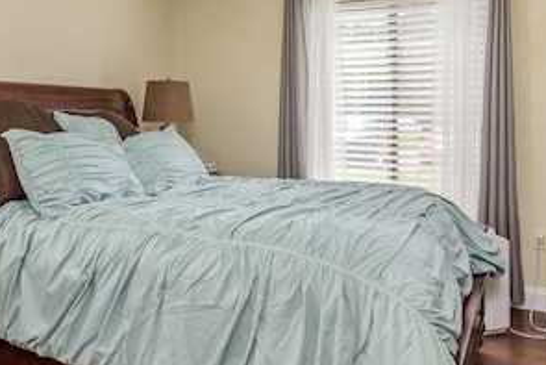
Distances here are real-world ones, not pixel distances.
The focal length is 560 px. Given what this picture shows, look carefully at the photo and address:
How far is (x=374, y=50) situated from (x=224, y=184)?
1.69 metres

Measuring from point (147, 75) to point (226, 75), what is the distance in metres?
0.67

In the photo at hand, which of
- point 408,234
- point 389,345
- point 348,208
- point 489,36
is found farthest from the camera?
point 489,36

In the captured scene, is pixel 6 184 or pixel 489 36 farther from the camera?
pixel 489 36

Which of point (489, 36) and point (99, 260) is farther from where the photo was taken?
point (489, 36)

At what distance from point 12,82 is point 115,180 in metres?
1.08

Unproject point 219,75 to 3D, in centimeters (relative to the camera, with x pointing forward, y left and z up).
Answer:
(474, 46, 93)

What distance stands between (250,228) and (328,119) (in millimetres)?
2377

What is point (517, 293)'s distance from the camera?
12.6 ft

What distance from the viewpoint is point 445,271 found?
2009 mm

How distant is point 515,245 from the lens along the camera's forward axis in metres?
3.77

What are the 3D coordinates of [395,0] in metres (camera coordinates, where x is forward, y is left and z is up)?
(4.04, -0.89, 1.34)

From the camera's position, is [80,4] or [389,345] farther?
[80,4]

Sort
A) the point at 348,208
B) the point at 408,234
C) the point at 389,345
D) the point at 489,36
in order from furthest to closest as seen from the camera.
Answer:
the point at 489,36 → the point at 348,208 → the point at 408,234 → the point at 389,345

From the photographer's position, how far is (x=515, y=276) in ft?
12.6

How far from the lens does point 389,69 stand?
163 inches

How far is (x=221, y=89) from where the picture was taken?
4.74m

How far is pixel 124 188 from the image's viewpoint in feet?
9.09

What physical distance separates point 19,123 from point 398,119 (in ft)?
8.51

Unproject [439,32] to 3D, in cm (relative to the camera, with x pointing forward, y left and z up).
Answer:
(389, -115, 105)

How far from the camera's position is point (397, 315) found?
1.72 meters

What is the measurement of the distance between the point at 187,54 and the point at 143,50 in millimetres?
504

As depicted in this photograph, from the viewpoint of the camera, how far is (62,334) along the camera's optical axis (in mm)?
2202
